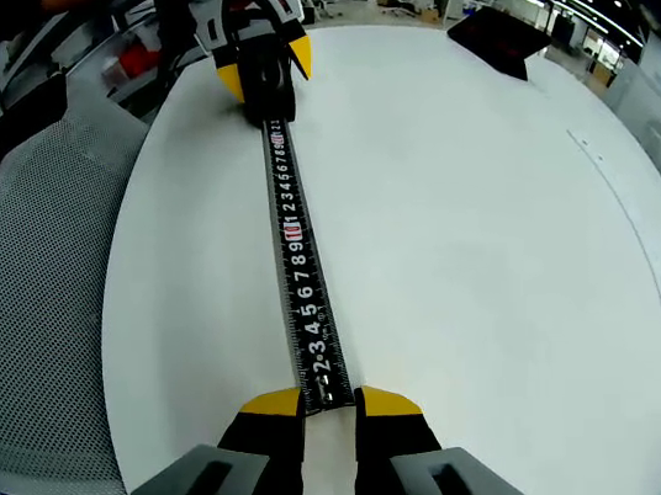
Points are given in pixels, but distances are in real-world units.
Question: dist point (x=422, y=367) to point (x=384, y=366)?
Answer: Roughly 0.021 meters.

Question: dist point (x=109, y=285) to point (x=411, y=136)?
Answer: Roughly 0.294 meters.

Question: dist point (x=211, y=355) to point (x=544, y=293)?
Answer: Roughly 0.223 meters.

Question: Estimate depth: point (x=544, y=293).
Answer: Roughly 0.135 meters.

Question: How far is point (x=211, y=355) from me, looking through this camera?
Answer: It's about 0.135 meters away.

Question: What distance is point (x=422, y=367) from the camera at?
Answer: About 0.125 meters.

